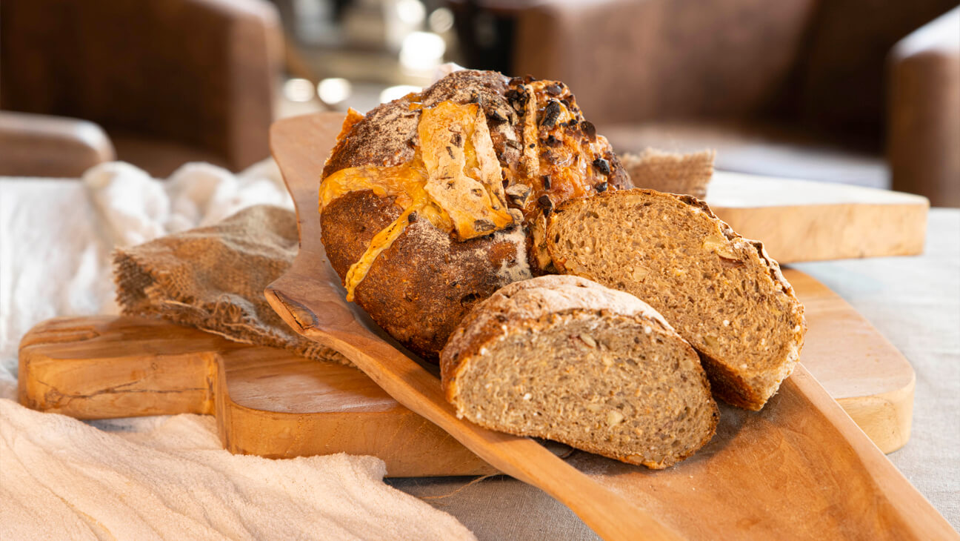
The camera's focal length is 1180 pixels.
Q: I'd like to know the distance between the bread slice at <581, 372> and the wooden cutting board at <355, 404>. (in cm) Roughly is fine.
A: 13 centimeters
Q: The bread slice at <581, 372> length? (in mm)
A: 123 millimeters
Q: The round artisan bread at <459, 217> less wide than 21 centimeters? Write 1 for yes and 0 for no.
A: 1
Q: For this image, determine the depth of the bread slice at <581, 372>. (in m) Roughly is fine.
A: 0.53 meters
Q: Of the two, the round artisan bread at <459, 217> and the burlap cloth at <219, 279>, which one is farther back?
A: the burlap cloth
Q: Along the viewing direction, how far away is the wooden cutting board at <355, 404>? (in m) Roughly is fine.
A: 0.60 meters
